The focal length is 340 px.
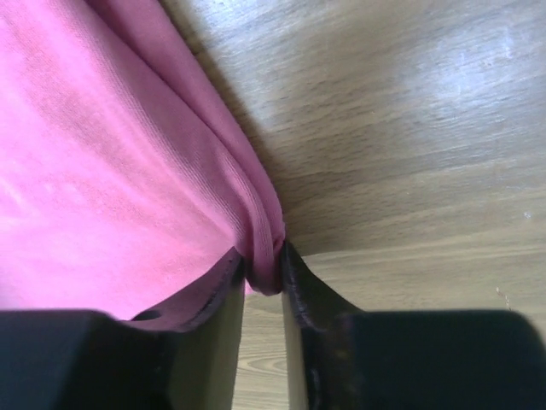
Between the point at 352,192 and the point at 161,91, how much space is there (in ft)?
0.248

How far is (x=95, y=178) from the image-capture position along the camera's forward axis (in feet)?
0.451

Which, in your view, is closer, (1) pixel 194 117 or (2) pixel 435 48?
(2) pixel 435 48

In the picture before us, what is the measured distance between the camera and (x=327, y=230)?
0.141 metres

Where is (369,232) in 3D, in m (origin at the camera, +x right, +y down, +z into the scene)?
(0.039, 0.010, 0.138)

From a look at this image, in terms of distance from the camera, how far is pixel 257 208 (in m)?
0.124

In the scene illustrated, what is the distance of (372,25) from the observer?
0.300 ft

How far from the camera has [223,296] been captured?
0.088 m

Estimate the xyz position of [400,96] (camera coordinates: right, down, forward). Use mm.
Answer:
(38, -34, 102)

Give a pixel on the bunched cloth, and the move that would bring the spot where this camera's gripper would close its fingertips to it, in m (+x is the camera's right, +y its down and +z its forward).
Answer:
(260, 255), offset (0.000, -0.001, -0.018)

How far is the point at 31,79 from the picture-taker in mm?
114

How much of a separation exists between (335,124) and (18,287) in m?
0.233

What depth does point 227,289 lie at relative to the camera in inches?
3.62

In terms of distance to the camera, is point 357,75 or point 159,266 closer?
point 357,75

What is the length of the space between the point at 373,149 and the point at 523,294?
9.7 cm

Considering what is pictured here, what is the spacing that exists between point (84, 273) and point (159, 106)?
0.129m

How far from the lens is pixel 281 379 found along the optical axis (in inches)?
9.39

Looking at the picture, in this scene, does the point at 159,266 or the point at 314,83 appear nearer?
the point at 314,83
